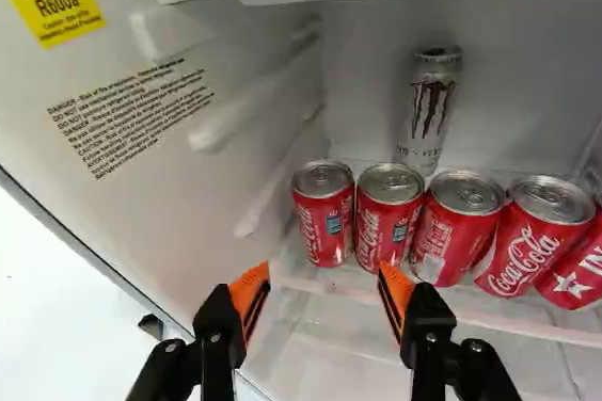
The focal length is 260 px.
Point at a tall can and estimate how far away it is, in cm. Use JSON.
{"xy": [549, 214], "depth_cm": 17.6}
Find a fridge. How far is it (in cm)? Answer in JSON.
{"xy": [151, 122], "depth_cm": 12.9}
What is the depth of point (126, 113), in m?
0.117
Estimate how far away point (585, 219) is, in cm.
17.0
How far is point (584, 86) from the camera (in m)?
0.295
